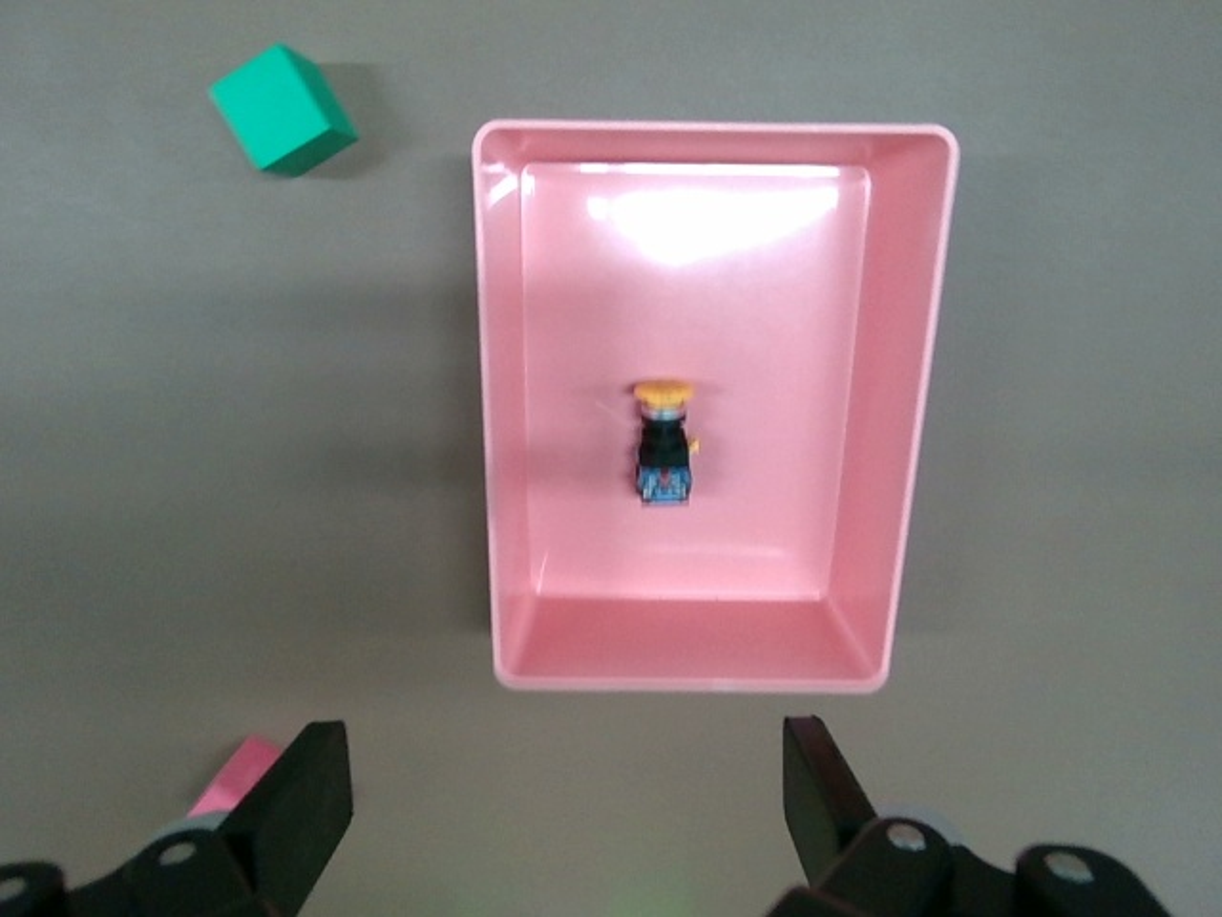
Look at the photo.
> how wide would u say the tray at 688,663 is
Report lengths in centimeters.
24.1 cm.
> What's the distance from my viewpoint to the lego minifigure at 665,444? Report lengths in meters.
0.483 m.
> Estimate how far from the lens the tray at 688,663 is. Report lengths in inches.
18.7 in.
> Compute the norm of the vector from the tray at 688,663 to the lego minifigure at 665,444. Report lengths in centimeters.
14.2 cm.
